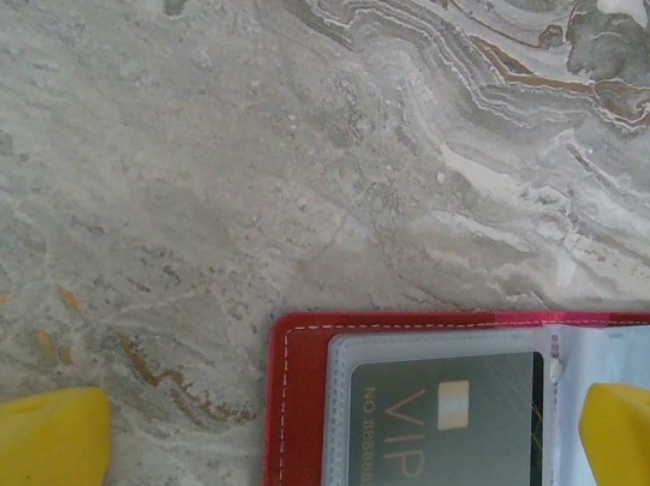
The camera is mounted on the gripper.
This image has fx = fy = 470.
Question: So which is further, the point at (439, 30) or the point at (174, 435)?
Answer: the point at (439, 30)

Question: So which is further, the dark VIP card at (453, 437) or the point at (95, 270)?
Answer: the dark VIP card at (453, 437)

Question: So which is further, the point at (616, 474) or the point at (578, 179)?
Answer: the point at (578, 179)

